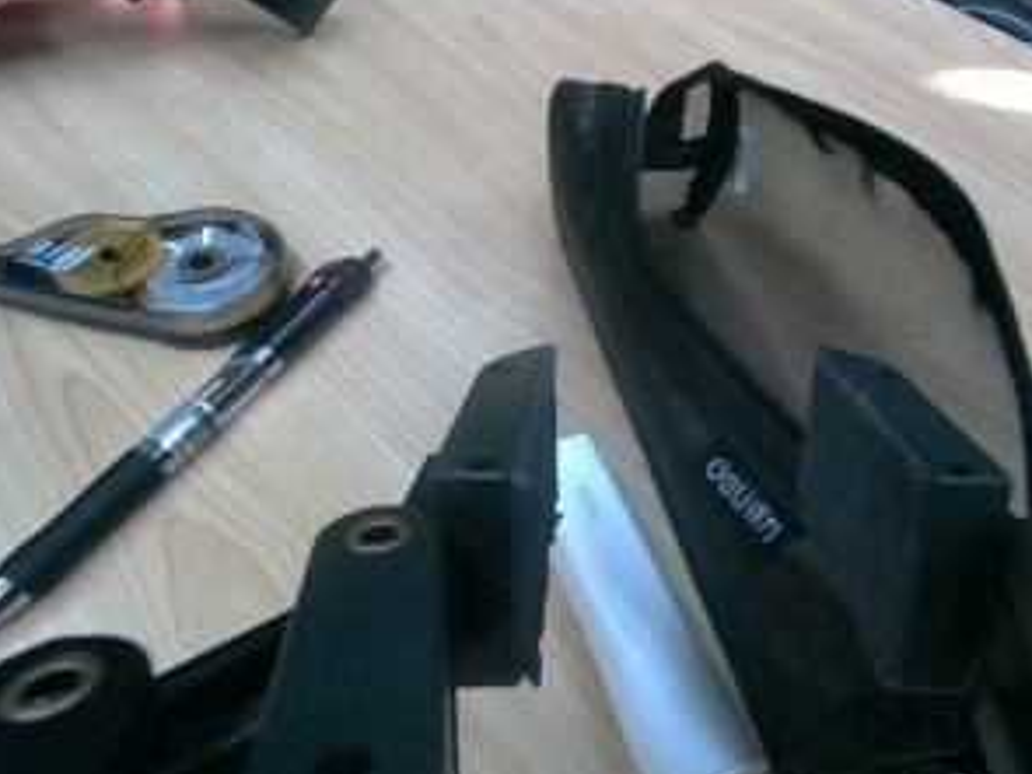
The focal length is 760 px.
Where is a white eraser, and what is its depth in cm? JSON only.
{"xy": [638, 632], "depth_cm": 16.6}
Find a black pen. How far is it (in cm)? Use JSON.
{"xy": [166, 439], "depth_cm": 19.4}
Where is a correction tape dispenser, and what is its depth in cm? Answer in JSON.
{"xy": [131, 274], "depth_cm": 22.3}
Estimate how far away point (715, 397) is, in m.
0.14
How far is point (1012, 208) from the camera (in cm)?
32.2
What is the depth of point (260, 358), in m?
0.21
